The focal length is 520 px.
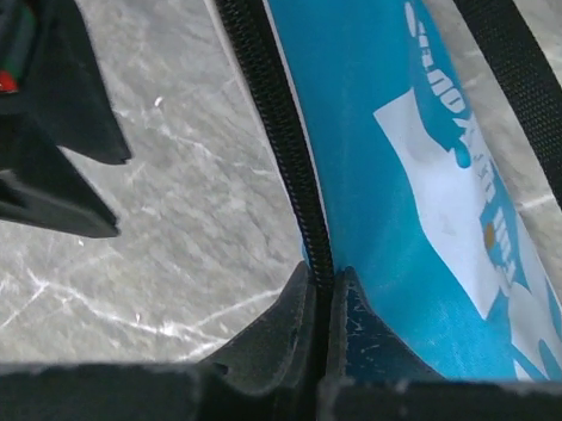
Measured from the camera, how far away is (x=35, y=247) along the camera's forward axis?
478 millimetres

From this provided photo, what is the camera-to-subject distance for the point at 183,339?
435 millimetres

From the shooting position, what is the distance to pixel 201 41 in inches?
13.31

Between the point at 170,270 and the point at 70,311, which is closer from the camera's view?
the point at 170,270

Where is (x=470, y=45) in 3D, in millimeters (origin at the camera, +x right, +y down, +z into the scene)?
(101, -88, 265)

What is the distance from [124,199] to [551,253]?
30.6 cm

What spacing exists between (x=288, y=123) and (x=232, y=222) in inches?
10.32

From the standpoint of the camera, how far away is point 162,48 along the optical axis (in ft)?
1.16

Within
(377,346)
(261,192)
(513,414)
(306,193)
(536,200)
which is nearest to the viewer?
(513,414)

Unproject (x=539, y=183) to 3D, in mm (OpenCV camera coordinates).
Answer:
(144, -15, 270)

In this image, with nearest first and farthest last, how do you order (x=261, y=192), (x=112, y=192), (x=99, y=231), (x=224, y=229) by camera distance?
(x=99, y=231), (x=261, y=192), (x=224, y=229), (x=112, y=192)

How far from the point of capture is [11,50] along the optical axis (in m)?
0.16

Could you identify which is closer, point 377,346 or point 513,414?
point 513,414

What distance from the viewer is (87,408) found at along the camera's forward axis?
0.114 ft

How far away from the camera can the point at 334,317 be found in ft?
0.34

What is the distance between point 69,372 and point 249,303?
0.36 m

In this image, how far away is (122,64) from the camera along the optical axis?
372 mm

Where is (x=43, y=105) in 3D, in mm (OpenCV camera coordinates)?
(-92, -41, 217)

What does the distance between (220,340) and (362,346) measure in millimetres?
344

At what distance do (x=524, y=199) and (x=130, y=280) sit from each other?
312 millimetres

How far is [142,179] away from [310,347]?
328 millimetres

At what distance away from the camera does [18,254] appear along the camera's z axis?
49.2 centimetres

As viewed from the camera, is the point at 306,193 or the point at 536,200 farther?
the point at 536,200
